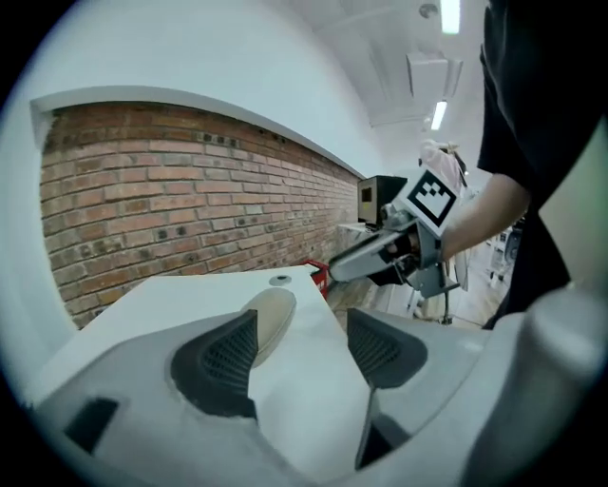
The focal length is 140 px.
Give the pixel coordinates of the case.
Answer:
(272, 315)

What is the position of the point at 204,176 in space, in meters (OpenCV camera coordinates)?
(-0.439, -0.289, 0.530)

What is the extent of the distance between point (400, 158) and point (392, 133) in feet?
2.337

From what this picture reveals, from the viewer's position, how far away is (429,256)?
13.4cm

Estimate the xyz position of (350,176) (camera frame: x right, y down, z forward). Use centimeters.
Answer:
(65.8, -93.3, 189.8)

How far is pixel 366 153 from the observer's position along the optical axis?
2.102m

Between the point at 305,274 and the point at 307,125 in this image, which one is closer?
the point at 305,274

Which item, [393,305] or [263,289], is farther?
[393,305]

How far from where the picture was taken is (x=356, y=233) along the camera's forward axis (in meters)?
1.684

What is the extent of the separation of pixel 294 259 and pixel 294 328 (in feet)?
2.797

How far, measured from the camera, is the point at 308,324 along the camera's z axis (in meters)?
0.239

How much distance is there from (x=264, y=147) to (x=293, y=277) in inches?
30.62

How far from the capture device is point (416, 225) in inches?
5.42

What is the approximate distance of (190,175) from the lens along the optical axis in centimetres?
48.0

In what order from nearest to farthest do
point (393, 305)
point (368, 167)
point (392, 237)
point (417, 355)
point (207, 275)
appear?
point (417, 355) < point (392, 237) < point (207, 275) < point (393, 305) < point (368, 167)

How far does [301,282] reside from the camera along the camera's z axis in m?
0.395

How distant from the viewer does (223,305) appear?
0.288 metres

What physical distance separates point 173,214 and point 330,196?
1.332m
